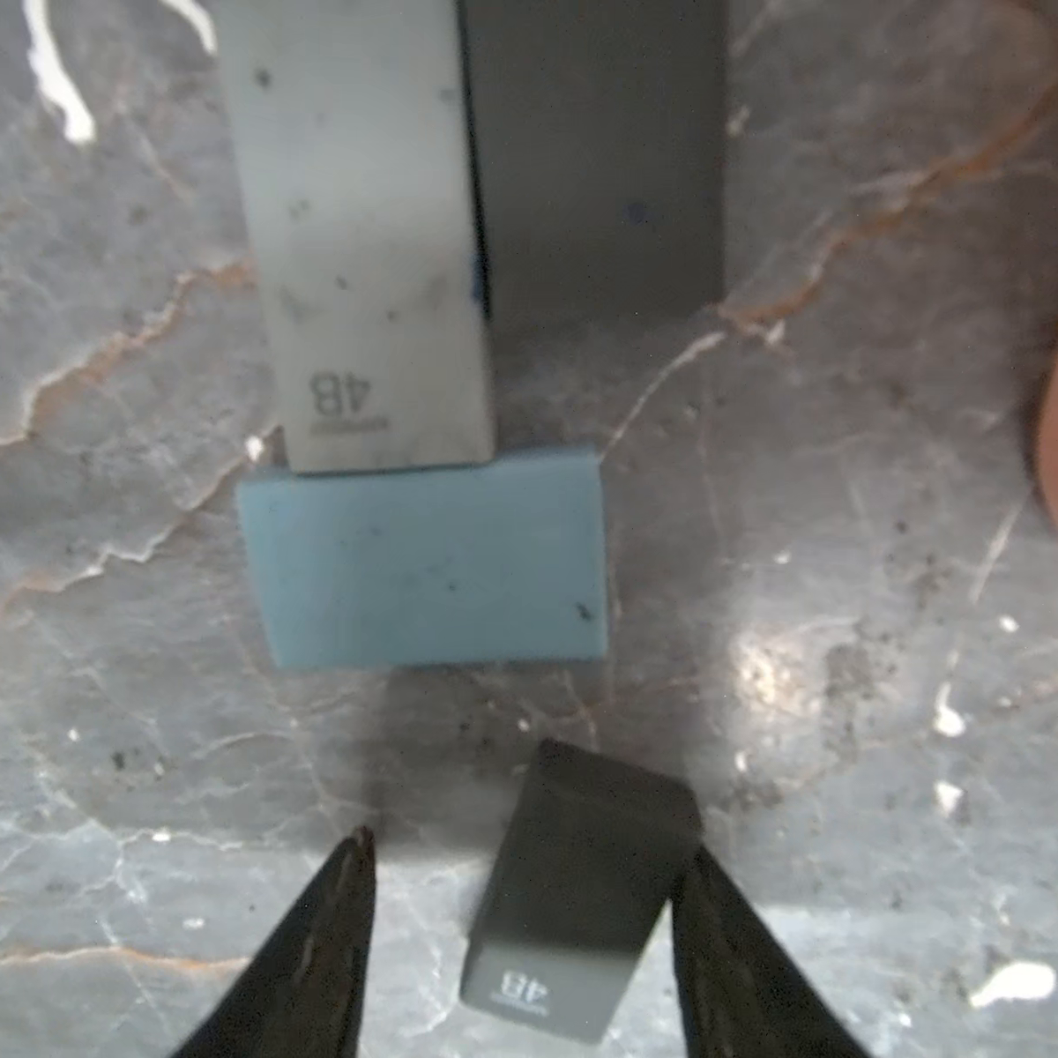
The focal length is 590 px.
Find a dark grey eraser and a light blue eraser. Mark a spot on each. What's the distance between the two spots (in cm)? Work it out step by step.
Dark grey eraser: pixel (602, 835), depth: about 8.6 cm
Light blue eraser: pixel (409, 567), depth: about 7.6 cm
Gap in the image plane: about 4.5 cm
Depth gap = 8.6 - 7.6 = 1.0 cm
Straight-line distance = sqrt(gap in the image plane^2 + depth gap^2) = sqrt(4.5^2 + 1.0^2) = 4.6 cm
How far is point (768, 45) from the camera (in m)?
0.064
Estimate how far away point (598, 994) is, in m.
0.096
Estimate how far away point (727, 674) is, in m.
0.087
